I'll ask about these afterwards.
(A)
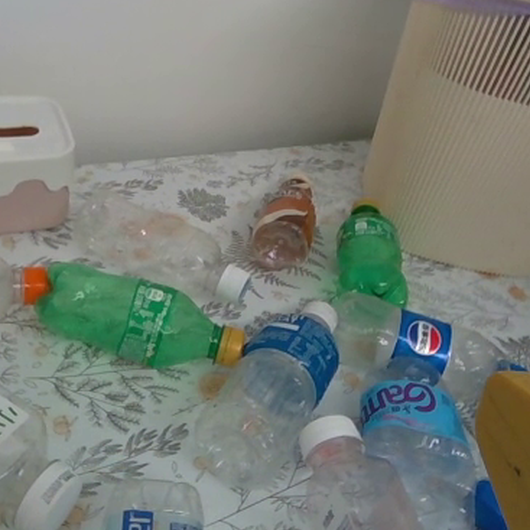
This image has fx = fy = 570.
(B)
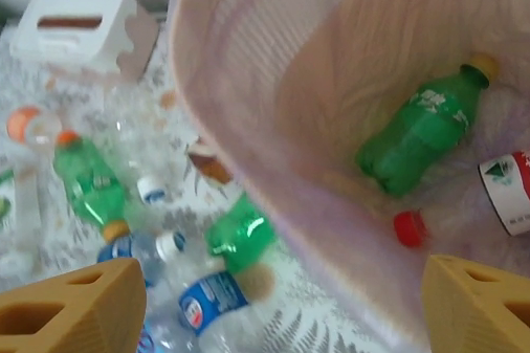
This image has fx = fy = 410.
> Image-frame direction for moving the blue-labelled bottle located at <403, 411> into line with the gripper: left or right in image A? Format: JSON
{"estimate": "left"}
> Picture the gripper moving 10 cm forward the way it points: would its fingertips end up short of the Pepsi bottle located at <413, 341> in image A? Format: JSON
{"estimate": true}
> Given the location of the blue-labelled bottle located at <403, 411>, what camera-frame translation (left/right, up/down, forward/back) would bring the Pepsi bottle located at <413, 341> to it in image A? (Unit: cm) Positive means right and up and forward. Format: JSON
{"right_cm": -2.7, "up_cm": -3.5, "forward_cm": -5.2}
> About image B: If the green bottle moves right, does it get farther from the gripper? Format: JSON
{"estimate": true}
